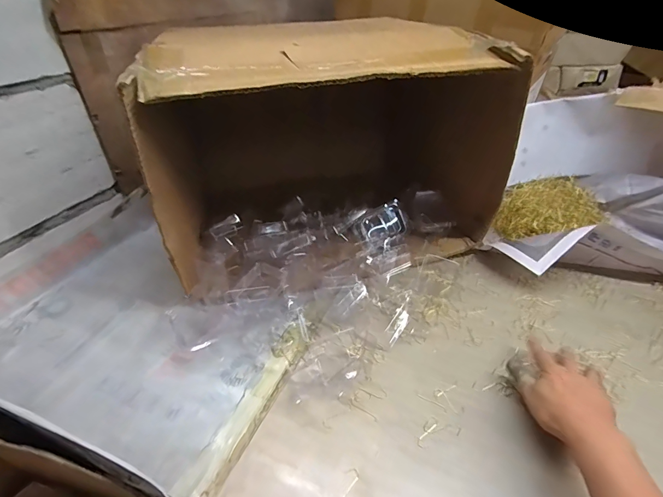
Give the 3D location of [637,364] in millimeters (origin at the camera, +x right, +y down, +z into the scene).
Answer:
(419, 159, 491)

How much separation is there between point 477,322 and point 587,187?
18.33 inches

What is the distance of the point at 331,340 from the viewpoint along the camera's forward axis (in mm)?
537

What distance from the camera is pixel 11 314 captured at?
615 millimetres

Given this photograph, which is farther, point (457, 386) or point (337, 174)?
point (337, 174)

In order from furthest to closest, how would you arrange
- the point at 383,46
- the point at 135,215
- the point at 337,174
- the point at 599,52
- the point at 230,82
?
the point at 599,52, the point at 337,174, the point at 135,215, the point at 383,46, the point at 230,82

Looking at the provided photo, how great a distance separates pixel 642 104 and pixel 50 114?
1.07 meters

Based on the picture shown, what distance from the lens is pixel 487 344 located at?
52.9 centimetres

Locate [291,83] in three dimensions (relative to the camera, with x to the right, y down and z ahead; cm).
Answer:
(-5.1, -21.0, 45.4)

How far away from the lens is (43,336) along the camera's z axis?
1.862ft

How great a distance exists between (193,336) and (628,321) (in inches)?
26.66

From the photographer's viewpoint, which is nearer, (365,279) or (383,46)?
(383,46)

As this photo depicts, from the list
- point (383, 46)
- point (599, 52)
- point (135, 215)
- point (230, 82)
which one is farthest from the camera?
point (599, 52)

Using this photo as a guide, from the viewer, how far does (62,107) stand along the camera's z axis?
0.63m

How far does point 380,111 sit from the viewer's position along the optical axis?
89.8 cm

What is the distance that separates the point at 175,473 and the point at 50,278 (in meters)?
0.48

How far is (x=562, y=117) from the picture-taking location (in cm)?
81.5

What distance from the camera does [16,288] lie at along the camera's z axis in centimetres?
61.9

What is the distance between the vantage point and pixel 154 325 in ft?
1.90

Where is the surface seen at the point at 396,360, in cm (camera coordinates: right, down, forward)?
(9.3, 16.0, 51.3)

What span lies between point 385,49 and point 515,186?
463 millimetres

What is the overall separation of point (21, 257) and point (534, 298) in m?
0.88

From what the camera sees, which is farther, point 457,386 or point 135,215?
point 135,215
